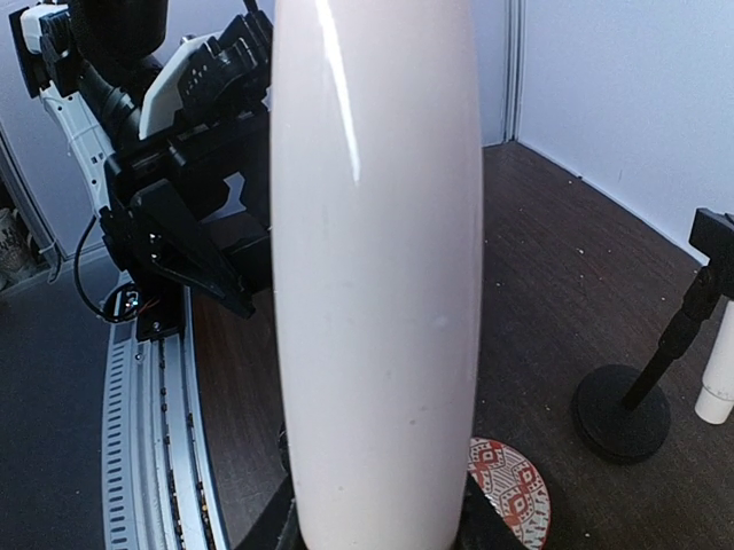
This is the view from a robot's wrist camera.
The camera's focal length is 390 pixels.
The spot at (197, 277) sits 19 cm from the camera.
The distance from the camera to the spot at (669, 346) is 23 cm.
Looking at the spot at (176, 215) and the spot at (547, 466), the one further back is the spot at (547, 466).
